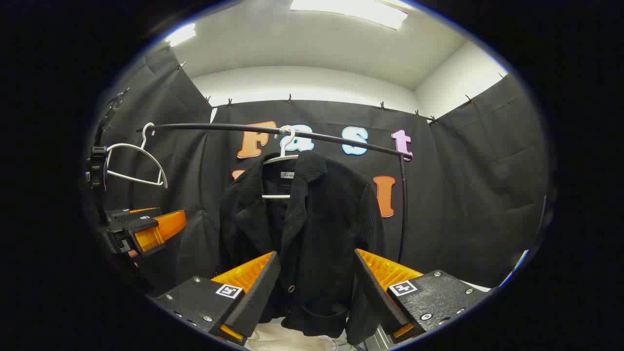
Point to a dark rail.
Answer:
(341,140)

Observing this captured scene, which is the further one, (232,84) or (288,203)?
(232,84)

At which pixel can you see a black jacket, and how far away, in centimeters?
(312, 229), 27.1 centimeters

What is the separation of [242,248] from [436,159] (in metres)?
1.49

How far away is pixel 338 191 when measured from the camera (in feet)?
0.91

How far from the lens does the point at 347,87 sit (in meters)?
1.83

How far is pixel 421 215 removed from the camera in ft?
3.04

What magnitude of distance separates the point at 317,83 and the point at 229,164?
5.724 feet

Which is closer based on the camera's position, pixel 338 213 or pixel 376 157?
pixel 338 213

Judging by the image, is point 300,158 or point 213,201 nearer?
point 300,158

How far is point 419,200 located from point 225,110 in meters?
1.84

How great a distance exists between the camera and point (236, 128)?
13.84 inches

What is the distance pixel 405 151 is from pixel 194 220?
1.66m

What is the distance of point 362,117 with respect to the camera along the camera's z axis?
1136 mm

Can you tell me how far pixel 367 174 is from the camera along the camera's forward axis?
3.433 feet

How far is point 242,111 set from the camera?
1.16 metres

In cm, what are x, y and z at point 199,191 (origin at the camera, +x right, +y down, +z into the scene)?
(-81.1, 9.7, 88.7)

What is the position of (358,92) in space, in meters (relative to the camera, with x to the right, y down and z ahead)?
(0.633, -1.384, 1.818)

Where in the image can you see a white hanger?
(282, 157)

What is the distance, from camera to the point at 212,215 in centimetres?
93.6
